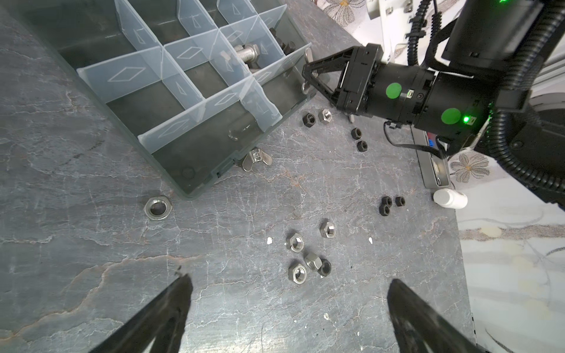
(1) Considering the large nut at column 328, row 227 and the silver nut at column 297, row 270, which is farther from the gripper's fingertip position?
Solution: large nut
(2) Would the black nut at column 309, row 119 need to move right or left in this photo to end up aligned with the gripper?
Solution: left
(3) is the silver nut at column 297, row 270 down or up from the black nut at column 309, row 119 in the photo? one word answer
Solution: down
